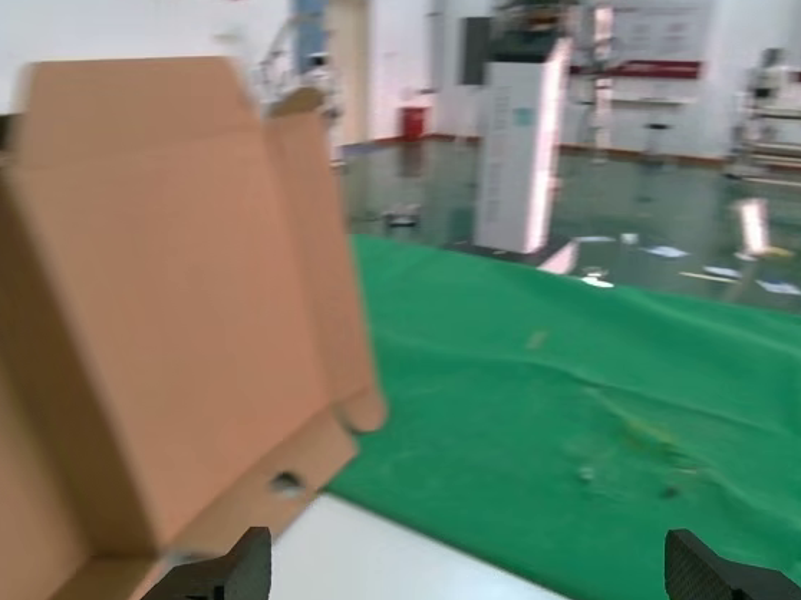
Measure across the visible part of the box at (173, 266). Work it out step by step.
True size ≈ 30.1 cm
Endpoints: (173, 59), (173, 553)
Size in pixels = 553 - 59 = 494 px
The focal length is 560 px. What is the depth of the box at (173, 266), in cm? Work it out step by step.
Distance = focal length · true size / size in pixels = 560 · 30.1 / 494 = 34.1 cm
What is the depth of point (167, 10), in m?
4.685
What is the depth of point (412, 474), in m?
0.433
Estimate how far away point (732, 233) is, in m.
4.081
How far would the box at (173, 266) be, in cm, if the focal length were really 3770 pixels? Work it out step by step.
Distance = focal length · true size / size in pixels = 3770 · 30.1 / 494 = 229.7 cm
